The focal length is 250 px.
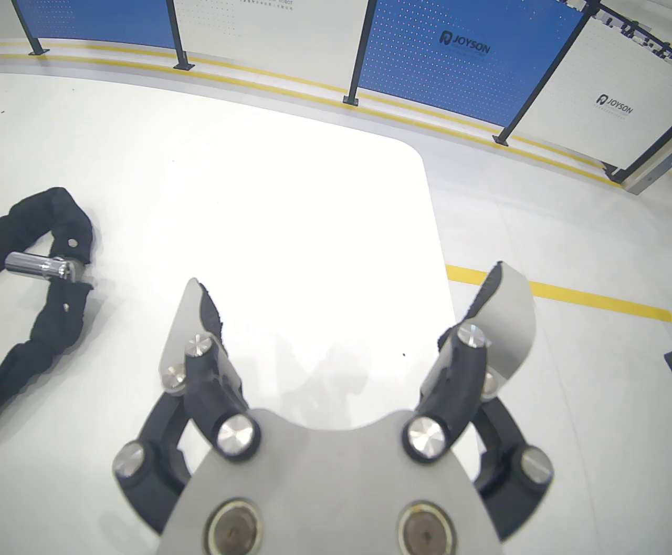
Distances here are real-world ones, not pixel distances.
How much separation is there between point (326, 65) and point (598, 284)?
2499mm

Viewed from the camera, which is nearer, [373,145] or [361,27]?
[373,145]

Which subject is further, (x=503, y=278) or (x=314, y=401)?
(x=314, y=401)

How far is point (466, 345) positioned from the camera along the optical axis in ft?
0.251

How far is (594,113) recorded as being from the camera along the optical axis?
1.915m

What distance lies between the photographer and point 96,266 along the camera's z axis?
0.214 metres

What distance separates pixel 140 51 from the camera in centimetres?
212.5

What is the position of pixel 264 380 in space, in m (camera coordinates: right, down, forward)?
(-0.054, 0.085, 0.189)

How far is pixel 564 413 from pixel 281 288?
4.308 ft

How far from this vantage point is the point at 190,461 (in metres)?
0.152

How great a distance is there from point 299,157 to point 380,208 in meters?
0.136

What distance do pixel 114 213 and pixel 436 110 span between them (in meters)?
2.715

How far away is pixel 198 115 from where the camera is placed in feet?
1.187

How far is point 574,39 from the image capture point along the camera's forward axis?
156.0 cm

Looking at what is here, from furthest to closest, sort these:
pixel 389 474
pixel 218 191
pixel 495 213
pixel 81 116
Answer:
pixel 495 213
pixel 81 116
pixel 218 191
pixel 389 474

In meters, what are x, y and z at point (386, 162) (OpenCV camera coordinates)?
(0.078, -0.161, 0.379)

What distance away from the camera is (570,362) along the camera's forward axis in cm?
106.5

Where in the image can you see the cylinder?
(40,265)
